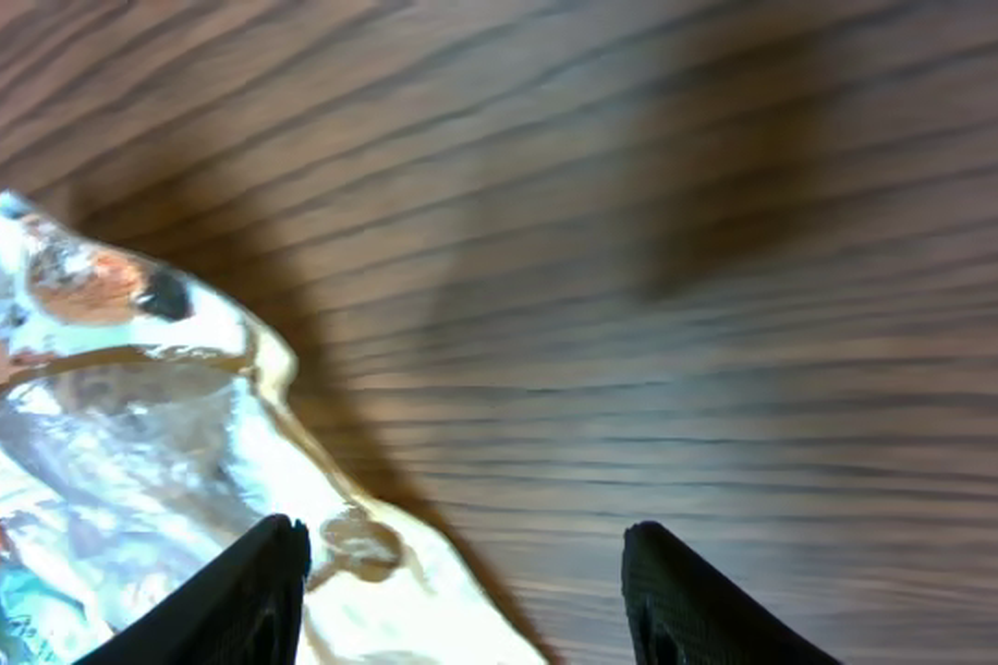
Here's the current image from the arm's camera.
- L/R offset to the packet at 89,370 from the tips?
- Roughly 9 cm to the left.
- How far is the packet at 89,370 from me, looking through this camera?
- About 13 cm from the camera.
